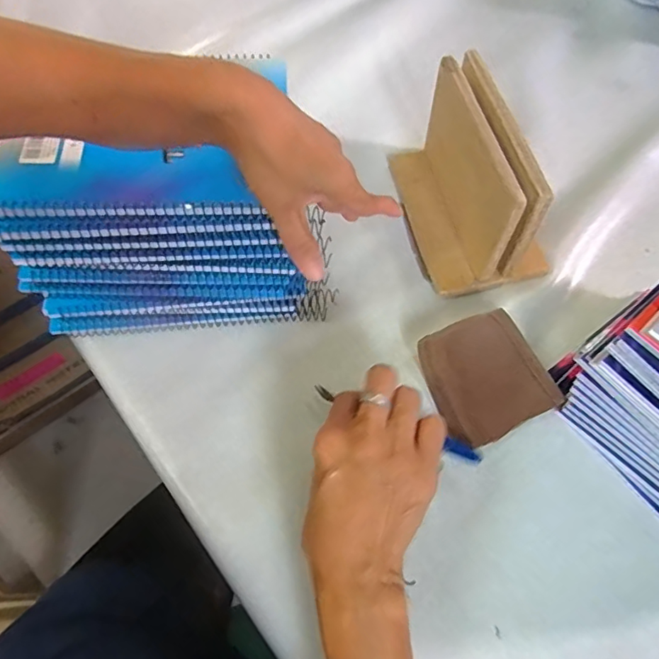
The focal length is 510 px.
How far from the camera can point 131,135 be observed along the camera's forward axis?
257 millimetres

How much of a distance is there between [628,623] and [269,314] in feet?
1.094

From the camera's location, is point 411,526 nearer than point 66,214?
Yes

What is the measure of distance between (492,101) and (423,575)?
349 millimetres

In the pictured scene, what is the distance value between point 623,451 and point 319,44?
51.4 centimetres

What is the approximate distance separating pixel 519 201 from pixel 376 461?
199mm

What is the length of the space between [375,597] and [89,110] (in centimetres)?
28.1

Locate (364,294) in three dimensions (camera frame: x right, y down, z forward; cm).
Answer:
(3.1, -3.1, 44.3)

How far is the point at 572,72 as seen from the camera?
1.867ft

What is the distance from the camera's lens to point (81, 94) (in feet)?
0.749

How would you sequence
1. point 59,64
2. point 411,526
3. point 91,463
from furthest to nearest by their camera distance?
point 91,463 > point 411,526 > point 59,64

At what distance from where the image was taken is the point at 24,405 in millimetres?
1059

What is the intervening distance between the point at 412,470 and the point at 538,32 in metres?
0.557

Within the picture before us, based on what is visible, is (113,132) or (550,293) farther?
(550,293)

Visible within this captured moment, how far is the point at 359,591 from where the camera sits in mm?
269

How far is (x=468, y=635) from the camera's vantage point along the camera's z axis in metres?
0.334

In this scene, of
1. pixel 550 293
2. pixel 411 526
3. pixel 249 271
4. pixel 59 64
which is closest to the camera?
pixel 59 64

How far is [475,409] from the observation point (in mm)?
383

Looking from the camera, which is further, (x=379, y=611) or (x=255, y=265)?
(x=255, y=265)

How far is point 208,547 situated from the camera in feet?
1.163

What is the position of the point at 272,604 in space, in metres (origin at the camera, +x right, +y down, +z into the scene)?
(-0.038, 0.183, 0.339)

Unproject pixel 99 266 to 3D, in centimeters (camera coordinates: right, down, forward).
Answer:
(-16.5, -4.5, 36.5)

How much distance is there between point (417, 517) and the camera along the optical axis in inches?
11.34
